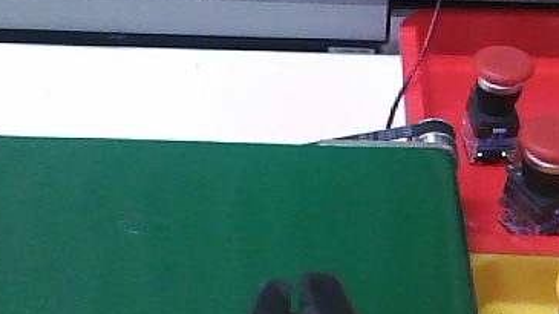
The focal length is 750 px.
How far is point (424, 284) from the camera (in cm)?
35.3
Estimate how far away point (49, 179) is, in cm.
40.9
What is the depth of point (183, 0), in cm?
60.4
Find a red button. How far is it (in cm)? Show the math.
Position in the image: (501, 65)
Edge pixels: (475, 66), (533, 66)
Size in pixels = 533 − 475 = 58 px
Physical size ≈ 3.5 cm
Depth = focal length × physical size / size in pixels = 750 × 3.5 / 58 = 45.3 cm
